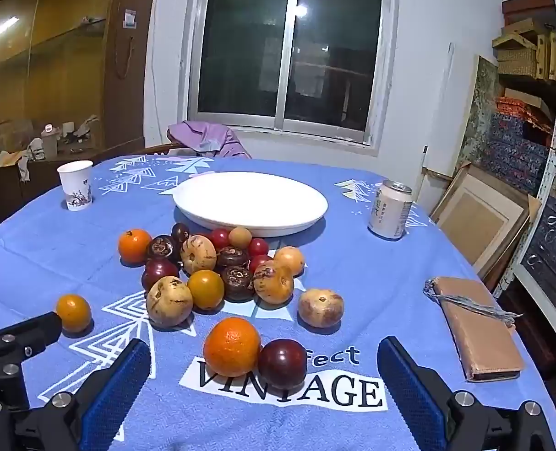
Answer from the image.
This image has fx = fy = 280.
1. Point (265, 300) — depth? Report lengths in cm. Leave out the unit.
27.5
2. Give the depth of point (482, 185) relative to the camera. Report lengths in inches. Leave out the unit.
46.0
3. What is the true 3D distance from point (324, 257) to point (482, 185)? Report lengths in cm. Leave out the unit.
129.3
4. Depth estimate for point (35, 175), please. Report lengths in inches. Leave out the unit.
41.6
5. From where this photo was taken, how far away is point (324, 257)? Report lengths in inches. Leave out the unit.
15.1
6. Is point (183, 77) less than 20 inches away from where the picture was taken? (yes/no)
no
